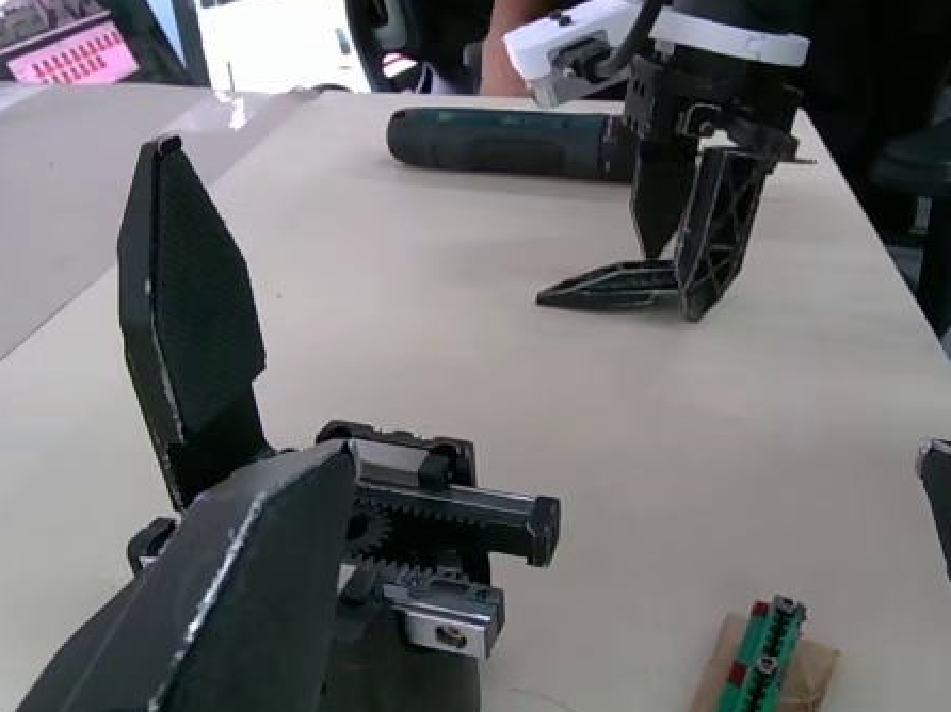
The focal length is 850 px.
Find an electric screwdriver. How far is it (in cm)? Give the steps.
Position in the image: (514, 141)
Opposite edges: (508, 173), (512, 112)
Size in the image = √((512 − 508)² + (173 − 112)²) = 61 px
Actual size ≈ 3.7 cm
Distance from the camera = focal length × actual size ÷ size in the image = 850 × 3.7 ÷ 61 = 51.6 cm
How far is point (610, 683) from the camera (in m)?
0.224
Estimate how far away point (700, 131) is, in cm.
33.6
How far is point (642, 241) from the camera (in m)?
0.388
